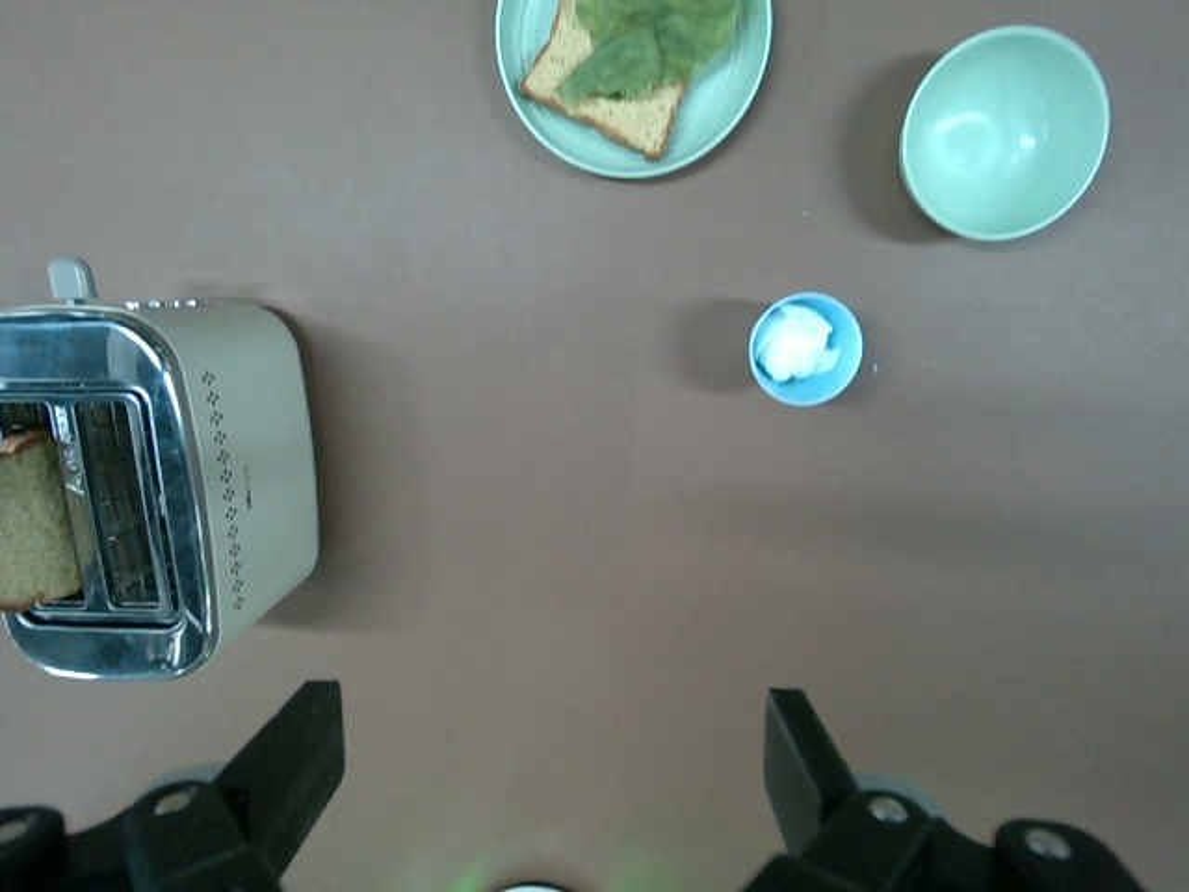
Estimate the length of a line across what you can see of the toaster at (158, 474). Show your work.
True span ≈ 25.9 cm
Edge pixels: (158, 301), (158, 677)
Span in the image = 677 - 301 = 376 px
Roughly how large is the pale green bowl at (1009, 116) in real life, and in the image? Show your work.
True span ≈ 13.7 cm
Edge pixels: (936, 64), (1074, 202)
Span in the image = √((1074 - 936)² + (202 - 64)²) = 195 px
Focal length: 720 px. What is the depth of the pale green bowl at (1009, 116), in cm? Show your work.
Depth = focal length × true span / span in the image = 720 × 13.7 / 195 = 50.6 cm
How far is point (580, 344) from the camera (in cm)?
59.2
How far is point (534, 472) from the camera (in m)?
0.619
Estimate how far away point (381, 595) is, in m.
0.656
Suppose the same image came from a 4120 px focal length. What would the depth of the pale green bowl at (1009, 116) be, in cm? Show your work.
Depth = focal length × true span / span in the image = 4120 × 13.7 / 195 = 289.5 cm
